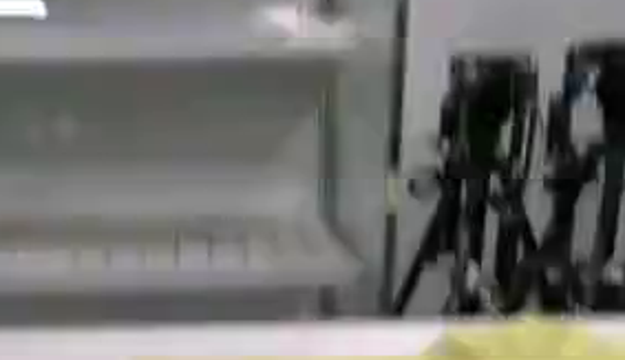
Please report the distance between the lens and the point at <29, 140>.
around 1.4 metres
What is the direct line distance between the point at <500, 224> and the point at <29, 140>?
around 0.9 metres
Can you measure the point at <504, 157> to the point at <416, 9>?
around 0.6 metres
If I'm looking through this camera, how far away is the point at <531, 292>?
around 1.4 metres
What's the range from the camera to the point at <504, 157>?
around 1.3 metres
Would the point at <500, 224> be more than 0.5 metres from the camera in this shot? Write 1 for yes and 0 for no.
1
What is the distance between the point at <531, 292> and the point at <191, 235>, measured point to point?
around 0.6 metres
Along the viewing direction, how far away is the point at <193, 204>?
around 1.5 metres
